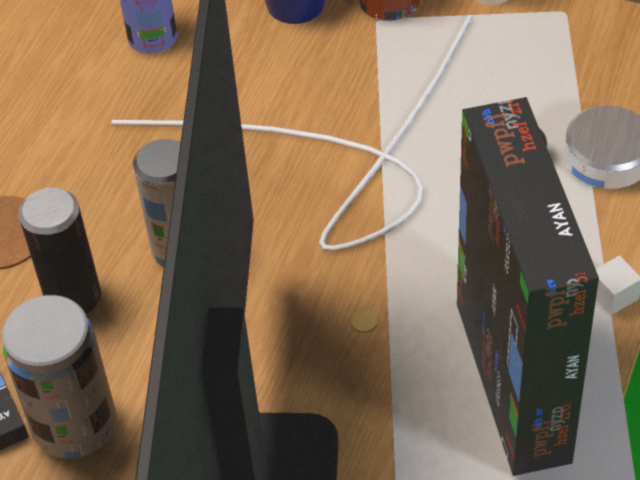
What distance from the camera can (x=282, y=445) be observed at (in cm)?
140.9

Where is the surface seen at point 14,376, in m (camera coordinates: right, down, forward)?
(-0.250, 0.112, 1.335)

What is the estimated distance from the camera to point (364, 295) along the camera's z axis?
1.515 metres

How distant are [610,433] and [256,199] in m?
0.417

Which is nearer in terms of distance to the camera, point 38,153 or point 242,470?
point 242,470

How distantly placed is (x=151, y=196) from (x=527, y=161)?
1.216 ft

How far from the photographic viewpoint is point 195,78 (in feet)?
3.699

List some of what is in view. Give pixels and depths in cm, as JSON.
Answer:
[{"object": "can", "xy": [60, 246], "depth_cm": 142.8}, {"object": "jar", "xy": [59, 376], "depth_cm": 132.1}]

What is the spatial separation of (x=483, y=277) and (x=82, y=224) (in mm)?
361

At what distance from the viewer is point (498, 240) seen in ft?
4.110

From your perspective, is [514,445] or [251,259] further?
[251,259]

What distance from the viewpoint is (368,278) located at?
1527 mm

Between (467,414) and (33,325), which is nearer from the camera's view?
(33,325)

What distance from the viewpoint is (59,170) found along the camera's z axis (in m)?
1.629

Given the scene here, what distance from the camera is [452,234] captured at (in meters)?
1.554

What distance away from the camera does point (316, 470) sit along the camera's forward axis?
54.79 inches

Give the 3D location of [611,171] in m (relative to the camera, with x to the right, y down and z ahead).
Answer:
(0.277, -0.065, 1.553)

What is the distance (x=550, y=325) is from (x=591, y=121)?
0.418m
